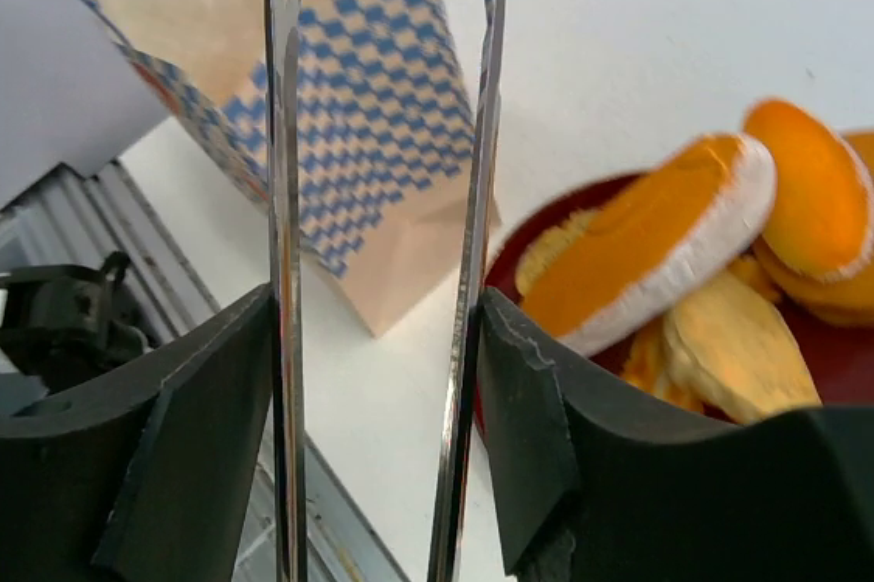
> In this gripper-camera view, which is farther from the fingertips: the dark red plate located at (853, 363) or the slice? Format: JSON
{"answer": "dark red plate"}
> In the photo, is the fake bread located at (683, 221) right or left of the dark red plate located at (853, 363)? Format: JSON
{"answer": "left"}
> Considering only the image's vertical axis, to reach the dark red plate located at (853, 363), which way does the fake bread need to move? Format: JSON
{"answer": "down"}
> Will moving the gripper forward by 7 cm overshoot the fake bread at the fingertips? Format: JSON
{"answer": false}
